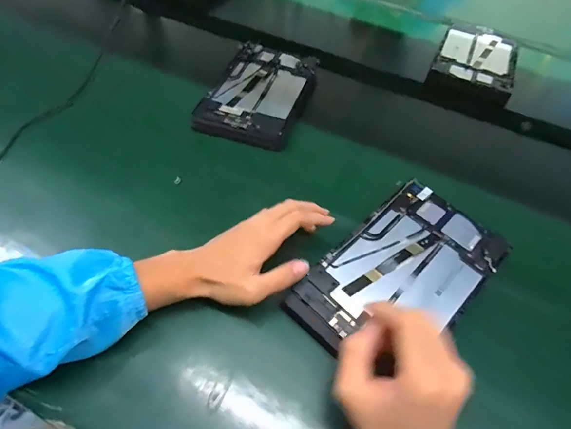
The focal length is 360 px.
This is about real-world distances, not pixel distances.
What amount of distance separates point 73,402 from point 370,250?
0.350 m

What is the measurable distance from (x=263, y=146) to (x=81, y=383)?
0.392 m

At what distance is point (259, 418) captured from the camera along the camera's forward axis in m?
0.351

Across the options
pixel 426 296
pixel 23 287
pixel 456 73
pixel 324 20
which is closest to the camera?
pixel 23 287

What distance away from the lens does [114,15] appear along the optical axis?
1.163 meters

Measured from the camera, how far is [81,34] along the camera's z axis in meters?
1.127

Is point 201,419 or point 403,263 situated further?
point 403,263

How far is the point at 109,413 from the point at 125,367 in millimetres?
41

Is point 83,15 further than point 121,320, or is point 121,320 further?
point 83,15

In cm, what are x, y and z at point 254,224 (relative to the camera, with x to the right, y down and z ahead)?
(-3.5, 1.2, 40.9)

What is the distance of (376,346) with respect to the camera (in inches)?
11.40

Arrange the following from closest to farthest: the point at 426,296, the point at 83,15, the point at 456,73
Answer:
the point at 426,296, the point at 456,73, the point at 83,15

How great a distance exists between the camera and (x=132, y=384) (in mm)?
359

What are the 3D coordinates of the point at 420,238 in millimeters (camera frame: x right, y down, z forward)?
(166, 29, 446)

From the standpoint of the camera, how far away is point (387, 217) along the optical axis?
0.464 m

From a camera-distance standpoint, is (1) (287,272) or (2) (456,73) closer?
(1) (287,272)

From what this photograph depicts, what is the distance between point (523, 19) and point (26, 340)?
1.438 m

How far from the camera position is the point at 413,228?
17.91 inches

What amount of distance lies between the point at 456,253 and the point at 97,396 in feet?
1.373

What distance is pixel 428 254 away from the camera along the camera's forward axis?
43.4 centimetres

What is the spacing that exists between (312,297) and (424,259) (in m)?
0.141

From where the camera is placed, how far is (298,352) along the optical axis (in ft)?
1.252

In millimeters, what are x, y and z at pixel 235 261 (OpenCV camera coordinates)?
(-53, 50, 384)
